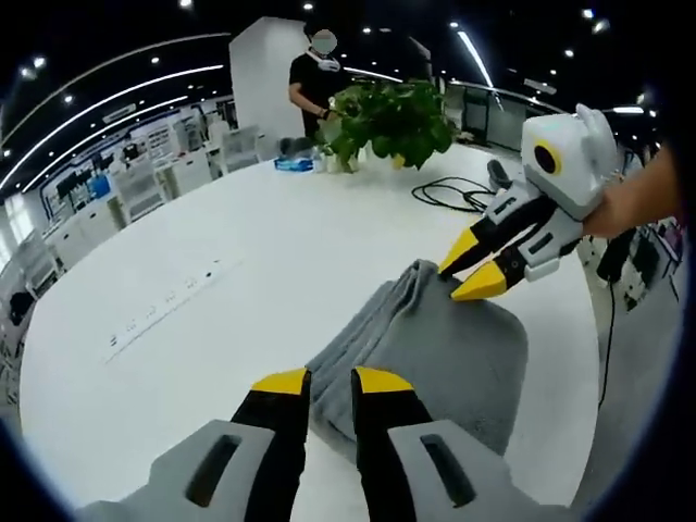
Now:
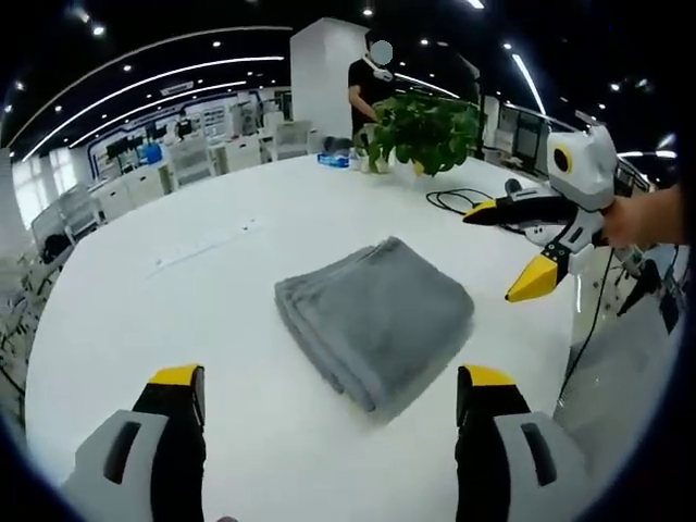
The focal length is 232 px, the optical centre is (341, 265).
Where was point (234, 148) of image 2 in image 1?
[181, 166]
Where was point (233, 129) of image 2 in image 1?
[179, 147]
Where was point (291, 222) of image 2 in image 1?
[266, 255]
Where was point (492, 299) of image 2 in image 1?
[527, 312]
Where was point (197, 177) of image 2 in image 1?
[149, 204]
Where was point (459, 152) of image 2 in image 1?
[443, 138]
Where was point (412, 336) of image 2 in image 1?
[490, 405]
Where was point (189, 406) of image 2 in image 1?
on the gripper
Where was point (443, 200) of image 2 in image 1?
[430, 194]
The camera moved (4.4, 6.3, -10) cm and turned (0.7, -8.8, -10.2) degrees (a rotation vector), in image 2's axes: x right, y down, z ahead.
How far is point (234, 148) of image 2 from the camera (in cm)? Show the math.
In image 1: (181, 166)
Lens distortion: too large to triangulate
Depth by eye ≈ 213.7 cm
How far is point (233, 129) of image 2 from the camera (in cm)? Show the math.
In image 1: (179, 147)
Lens distortion: too large to triangulate
Depth by eye ≈ 268.6 cm
